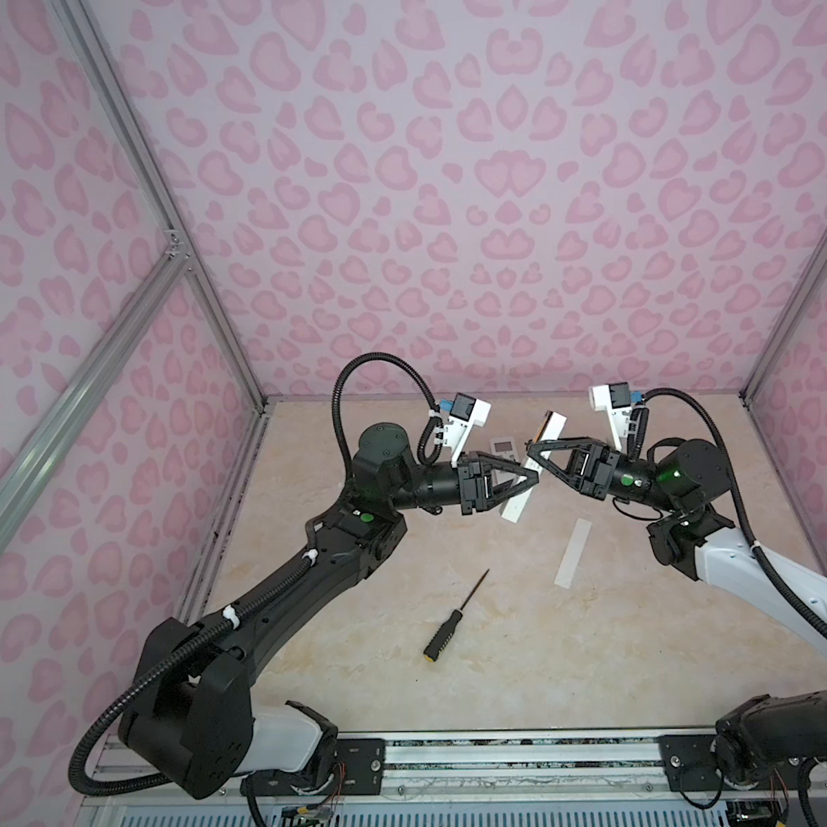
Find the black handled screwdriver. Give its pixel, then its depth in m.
(444, 636), 0.854 m
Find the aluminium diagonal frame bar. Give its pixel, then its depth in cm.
(123, 329), 77.5 cm
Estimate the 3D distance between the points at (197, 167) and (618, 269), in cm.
77.1
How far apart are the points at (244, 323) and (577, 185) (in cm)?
72.4
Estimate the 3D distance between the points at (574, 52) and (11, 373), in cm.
87.6
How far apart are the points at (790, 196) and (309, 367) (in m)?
1.018
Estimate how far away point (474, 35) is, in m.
0.744
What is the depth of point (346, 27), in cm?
73.5
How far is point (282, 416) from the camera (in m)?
1.207
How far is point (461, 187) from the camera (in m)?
0.900
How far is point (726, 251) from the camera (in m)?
0.993
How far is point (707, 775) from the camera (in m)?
0.738
